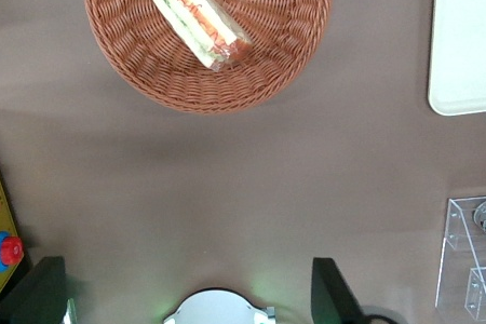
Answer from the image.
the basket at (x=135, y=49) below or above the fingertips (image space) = Above
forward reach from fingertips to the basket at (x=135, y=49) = 16.0 inches
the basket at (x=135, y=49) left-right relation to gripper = Left
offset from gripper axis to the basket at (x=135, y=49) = Left by 4.0 inches and up by 3.6 inches
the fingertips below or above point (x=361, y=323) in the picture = Above
